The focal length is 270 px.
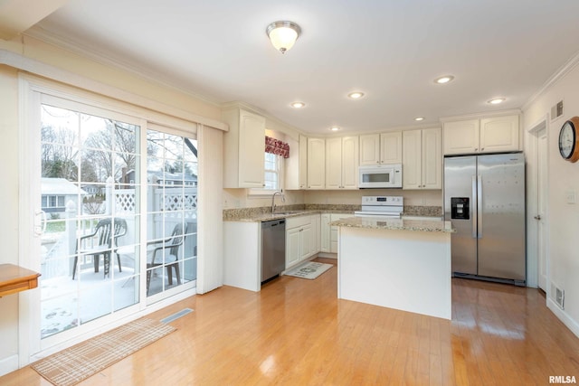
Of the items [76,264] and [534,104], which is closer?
[76,264]

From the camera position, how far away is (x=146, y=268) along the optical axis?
112 inches

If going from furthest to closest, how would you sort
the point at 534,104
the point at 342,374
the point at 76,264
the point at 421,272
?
the point at 534,104 → the point at 421,272 → the point at 76,264 → the point at 342,374

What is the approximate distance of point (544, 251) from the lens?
3.42 m

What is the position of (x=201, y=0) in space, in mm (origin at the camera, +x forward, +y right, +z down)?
(1696, -545, -1190)

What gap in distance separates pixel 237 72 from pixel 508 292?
4163mm

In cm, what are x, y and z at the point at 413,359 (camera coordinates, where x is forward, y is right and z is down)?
(207, 94, 125)

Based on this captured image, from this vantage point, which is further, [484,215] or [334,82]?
[484,215]

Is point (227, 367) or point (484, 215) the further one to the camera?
point (484, 215)

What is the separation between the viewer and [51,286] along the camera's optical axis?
215cm

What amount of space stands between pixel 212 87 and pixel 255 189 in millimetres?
1775

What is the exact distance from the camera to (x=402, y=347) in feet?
7.32

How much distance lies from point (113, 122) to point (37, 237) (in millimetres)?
1139

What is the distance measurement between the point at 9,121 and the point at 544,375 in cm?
407

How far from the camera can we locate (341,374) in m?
1.89

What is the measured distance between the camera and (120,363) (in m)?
2.00

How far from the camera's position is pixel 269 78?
2.84 meters

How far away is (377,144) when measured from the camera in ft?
16.8

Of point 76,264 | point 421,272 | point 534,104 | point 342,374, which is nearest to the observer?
point 342,374

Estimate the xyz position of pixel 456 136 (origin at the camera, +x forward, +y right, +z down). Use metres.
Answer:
(4.21, 2.56, -0.87)

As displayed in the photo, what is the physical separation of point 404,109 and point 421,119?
70 cm

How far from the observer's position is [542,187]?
11.4ft

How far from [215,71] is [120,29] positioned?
2.83ft
